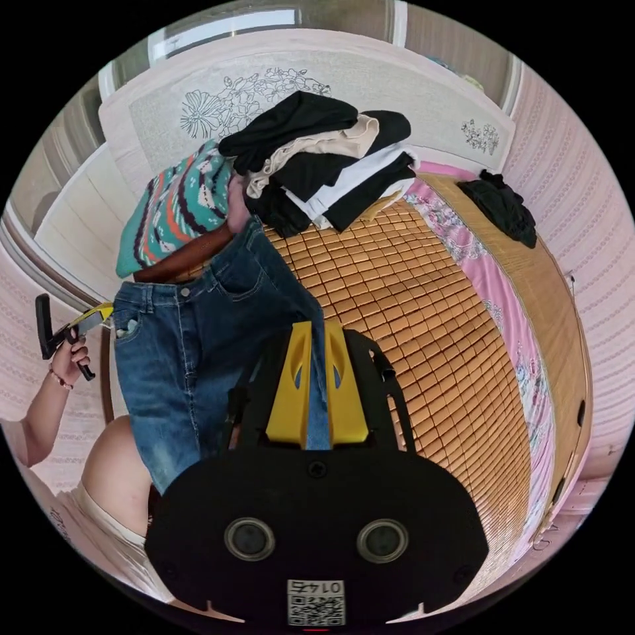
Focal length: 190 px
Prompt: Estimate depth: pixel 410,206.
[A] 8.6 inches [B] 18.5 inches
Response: B

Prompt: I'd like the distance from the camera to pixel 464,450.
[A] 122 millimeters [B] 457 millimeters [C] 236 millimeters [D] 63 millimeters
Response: C

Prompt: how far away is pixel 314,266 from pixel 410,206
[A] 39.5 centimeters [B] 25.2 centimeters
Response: A

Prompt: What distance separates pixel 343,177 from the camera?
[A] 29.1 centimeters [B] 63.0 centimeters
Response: A

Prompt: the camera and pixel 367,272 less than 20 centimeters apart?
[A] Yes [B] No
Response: B

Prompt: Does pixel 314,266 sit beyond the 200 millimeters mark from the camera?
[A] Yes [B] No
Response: A

